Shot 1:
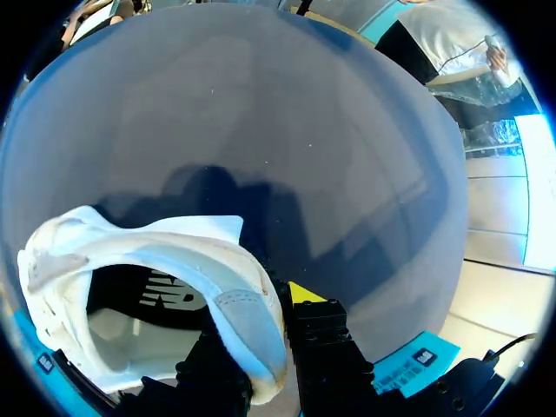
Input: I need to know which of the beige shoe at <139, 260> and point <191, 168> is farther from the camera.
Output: Point <191, 168>
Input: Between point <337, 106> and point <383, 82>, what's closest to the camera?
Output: Point <337, 106>
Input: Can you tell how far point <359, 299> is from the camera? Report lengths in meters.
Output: 0.205 m
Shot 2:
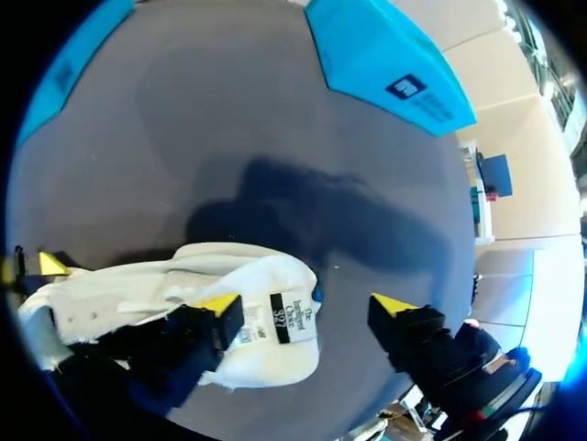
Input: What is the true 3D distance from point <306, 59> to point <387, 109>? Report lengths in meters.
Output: 0.170 m
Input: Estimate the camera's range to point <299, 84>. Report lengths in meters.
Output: 0.206 m
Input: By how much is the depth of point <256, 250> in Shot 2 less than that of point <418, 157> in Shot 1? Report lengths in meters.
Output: 0.082 m
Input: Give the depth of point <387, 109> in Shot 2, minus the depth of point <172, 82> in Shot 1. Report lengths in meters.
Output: 0.149 m
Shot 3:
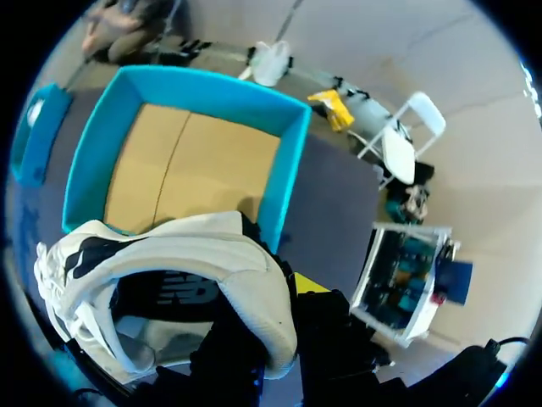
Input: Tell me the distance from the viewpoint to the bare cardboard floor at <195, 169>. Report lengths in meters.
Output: 0.317 m
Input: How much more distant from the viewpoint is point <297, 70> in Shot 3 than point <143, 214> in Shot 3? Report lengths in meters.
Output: 0.968 m
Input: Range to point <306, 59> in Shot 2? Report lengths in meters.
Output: 0.215 m
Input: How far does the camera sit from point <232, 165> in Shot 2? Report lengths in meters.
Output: 0.168 m
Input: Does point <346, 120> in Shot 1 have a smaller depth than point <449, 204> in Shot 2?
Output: Yes
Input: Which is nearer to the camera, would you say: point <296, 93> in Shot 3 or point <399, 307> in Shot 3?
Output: Point <399, 307> in Shot 3
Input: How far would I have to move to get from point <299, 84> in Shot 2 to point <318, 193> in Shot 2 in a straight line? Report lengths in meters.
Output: 0.152 m
